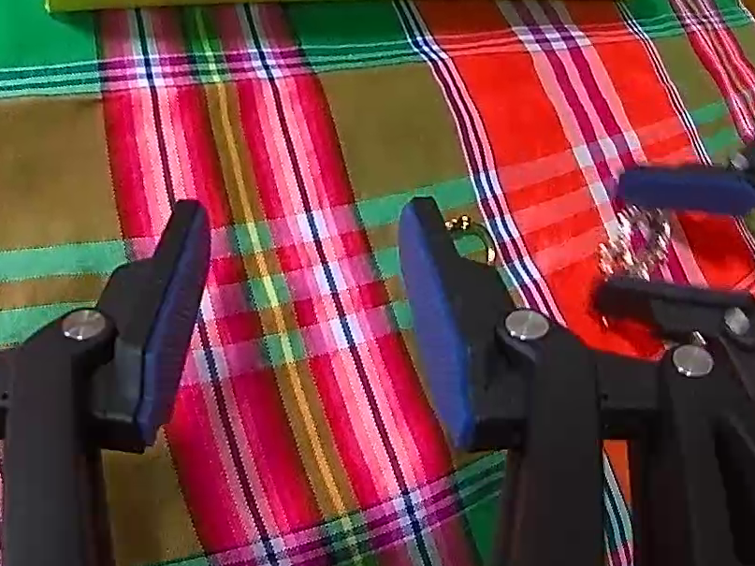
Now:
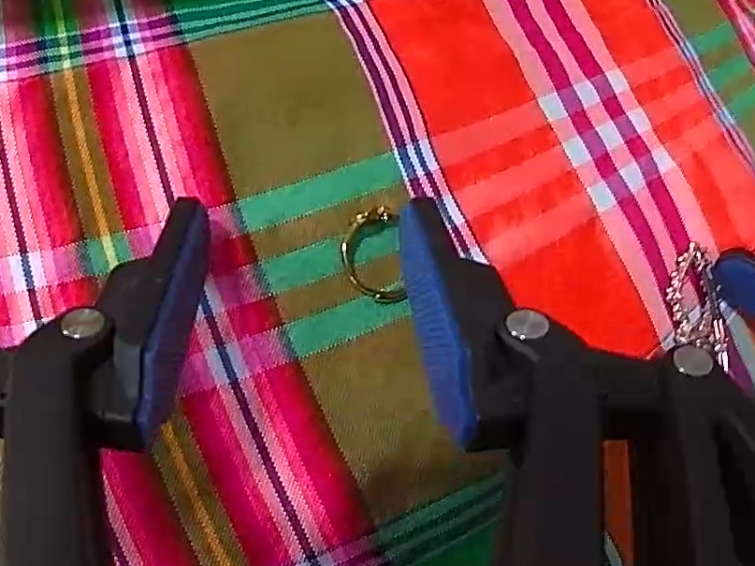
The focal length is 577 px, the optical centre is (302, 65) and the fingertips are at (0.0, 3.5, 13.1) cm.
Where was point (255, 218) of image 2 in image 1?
[370, 217]
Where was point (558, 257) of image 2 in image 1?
[584, 272]
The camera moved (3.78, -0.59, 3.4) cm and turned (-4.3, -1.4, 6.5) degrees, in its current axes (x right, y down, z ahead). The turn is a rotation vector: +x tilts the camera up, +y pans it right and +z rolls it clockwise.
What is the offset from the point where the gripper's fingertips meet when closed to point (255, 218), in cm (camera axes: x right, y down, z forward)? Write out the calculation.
In image 1: (370, 217)
Lens distortion: small
Without the rotation = (370, 217) rotated by (4.3, 1.4, -6.5) degrees = (397, 163)
Shift in x = 397 - 255 = 142 px
Pixels from centre = 397 - 302 = 95 px
Depth = (focal length * move right - pixels from centre * move ahead) / shift = (577 * 3.78 - 95 * 3.4) / 142 = (2181.06 - 323) / 142 = 1858.06 / 142 = 13.1 cm
Right of the camera = (x - centre x) * depth / focal length = (255 - 302) * 13.1 / 577 = -1.1 cm
Down from the camera = (y - centre y) * depth / focal length = (218 - 65) * 13.1 / 577 = 3.5 cm
From the fingertips = (right, down, depth) - fingertips = (-1.1, 3.5, 13.1) - (0.0, 3.5, 13.1) = (-1.1, 0.0, 0.0) cm
Between the fingers? yes
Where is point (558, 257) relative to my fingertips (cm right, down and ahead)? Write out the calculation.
In image 1: (584, 272)
Lens distortion: too large to triangulate
Estimated depth ≈ 13.4 cm
Right of the camera ≈ 6.7 cm
Down from the camera ≈ 5.0 cm
From the fingertips = (right, down, depth) - fingertips = (6.7, 5.0, 13.4) - (0.0, 3.5, 13.1) = (6.7, 1.5, 0.3) cm
Between the fingers? no
